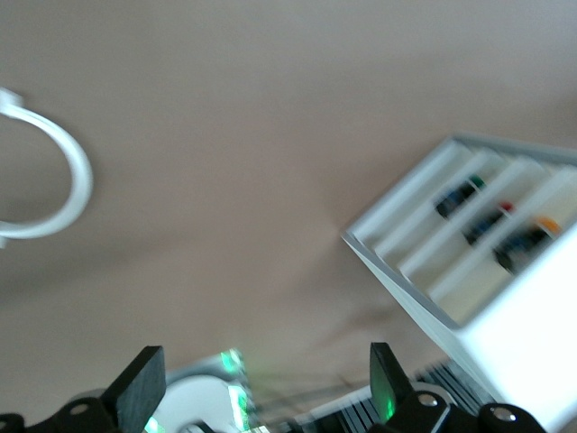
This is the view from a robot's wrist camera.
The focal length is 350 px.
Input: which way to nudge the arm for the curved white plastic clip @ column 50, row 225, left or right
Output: left
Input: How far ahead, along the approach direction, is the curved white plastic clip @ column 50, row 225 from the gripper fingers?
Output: 0.303m
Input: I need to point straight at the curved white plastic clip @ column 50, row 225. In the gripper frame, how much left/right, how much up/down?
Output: left 0.312m / up 0.030m
